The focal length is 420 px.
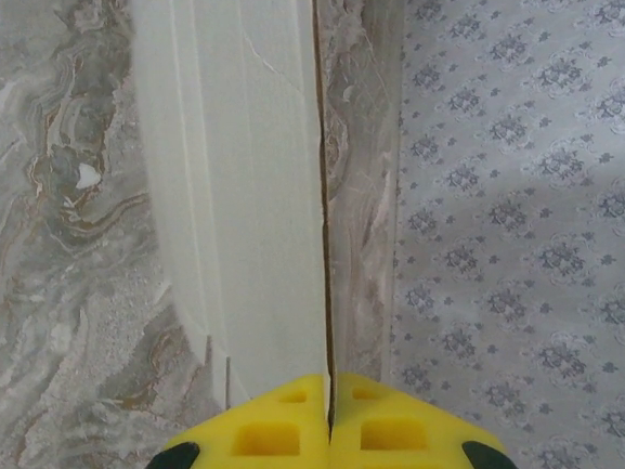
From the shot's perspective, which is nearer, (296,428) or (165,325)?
(296,428)

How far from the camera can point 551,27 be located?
53.2cm

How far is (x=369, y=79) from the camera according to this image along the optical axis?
2.041 ft

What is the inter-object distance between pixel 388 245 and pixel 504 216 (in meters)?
0.169

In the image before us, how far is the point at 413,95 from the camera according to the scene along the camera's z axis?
67.8cm

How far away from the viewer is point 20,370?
1.058 feet

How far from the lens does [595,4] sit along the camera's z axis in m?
0.499

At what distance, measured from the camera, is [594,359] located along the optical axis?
455mm

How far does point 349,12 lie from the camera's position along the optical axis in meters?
0.598

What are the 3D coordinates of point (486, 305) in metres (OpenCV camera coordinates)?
(0.230, 0.094, 0.550)

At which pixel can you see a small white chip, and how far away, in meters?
[87,177], 0.360 meters

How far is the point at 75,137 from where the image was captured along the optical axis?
35.5 centimetres

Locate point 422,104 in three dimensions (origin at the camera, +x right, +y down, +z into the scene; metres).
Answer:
(0.175, -0.206, 0.663)

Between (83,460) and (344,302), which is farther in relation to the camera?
(344,302)

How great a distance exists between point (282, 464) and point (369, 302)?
549 millimetres

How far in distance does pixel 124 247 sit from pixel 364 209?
13.07 inches

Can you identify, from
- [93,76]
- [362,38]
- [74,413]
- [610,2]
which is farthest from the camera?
[362,38]

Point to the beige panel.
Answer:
(237, 169)
